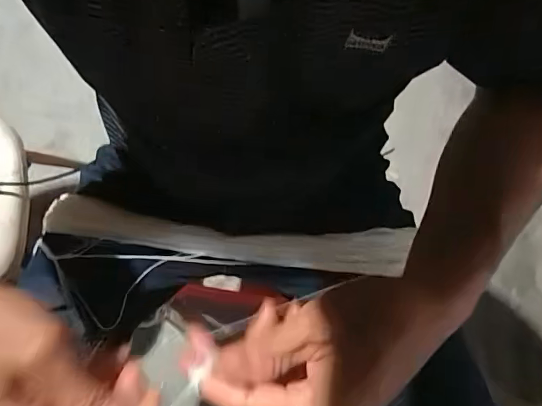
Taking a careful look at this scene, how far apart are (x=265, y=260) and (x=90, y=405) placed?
1.054ft

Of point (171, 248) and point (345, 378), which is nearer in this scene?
point (345, 378)

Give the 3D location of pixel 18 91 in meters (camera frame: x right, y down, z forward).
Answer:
(-0.691, -0.306, 1.137)

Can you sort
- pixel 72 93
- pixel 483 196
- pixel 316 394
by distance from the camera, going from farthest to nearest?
pixel 72 93 > pixel 483 196 > pixel 316 394

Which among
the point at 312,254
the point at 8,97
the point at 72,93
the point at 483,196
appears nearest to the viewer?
the point at 483,196

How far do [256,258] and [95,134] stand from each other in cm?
94.5

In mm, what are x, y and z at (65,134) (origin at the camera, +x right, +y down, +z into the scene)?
(-597, -198, 1210)

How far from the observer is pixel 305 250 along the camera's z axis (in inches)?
19.69

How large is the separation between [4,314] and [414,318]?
0.20 m

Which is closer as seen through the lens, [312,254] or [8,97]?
[312,254]

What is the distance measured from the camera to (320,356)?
21.1 cm

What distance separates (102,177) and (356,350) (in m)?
0.43

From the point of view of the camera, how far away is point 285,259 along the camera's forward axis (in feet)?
1.65

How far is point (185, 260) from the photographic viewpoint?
0.51m

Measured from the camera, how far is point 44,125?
1.17 meters

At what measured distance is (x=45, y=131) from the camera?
117.4 centimetres

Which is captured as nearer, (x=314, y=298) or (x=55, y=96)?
(x=314, y=298)

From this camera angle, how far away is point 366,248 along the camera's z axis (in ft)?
1.62

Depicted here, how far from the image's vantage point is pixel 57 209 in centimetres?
53.0

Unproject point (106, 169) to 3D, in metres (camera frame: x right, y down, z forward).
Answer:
(-0.212, -0.044, 0.538)

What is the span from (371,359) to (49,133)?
47.81 inches

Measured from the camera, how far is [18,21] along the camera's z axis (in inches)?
44.69
